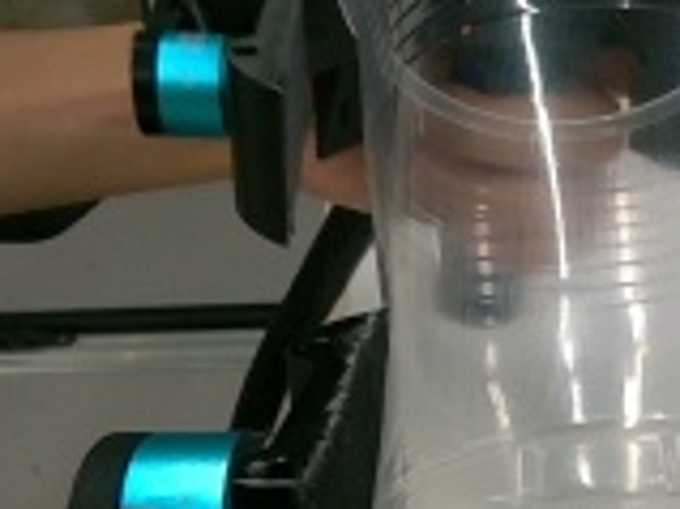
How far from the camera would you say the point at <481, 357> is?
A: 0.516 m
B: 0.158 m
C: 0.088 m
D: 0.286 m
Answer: C
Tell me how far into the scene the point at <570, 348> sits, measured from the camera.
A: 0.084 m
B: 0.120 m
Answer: A
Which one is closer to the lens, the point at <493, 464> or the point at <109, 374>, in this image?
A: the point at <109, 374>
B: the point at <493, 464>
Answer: B
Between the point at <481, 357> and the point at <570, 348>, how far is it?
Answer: 0.009 m.
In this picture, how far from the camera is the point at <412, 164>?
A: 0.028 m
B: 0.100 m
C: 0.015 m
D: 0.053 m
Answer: B
